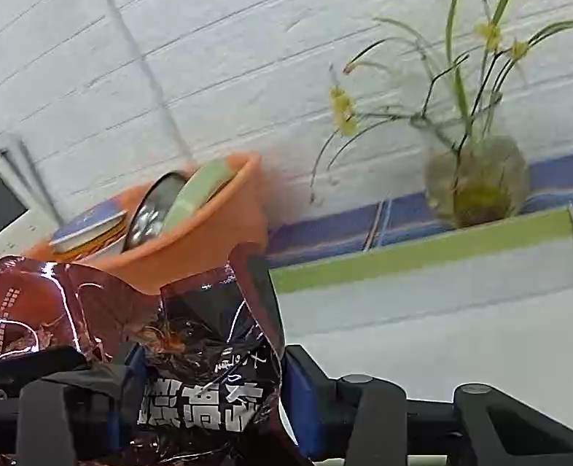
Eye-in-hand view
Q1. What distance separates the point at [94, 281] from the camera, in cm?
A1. Depth: 18.3 cm.

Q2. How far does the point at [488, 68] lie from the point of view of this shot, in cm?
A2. The camera is 49.7 cm from the point at [488, 68].

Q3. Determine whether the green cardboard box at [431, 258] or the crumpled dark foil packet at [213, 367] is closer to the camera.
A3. The crumpled dark foil packet.

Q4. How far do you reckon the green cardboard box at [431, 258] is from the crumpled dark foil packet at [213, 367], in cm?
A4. Approximately 29.7 cm.

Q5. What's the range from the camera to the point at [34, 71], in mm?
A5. Close to 762 mm.

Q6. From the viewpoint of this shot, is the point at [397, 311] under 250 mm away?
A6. no

